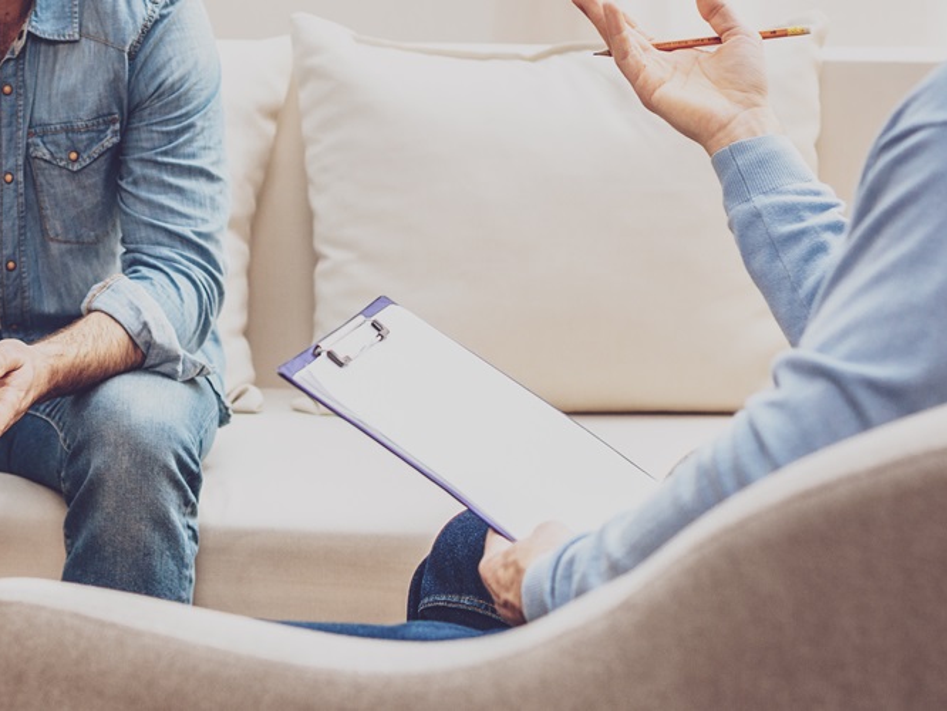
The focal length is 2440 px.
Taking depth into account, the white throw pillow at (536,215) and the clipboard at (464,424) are 0.90 m apart.
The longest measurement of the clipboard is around 0.29 m.
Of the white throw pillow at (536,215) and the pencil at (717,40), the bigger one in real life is the white throw pillow.
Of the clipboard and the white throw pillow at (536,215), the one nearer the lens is the clipboard.
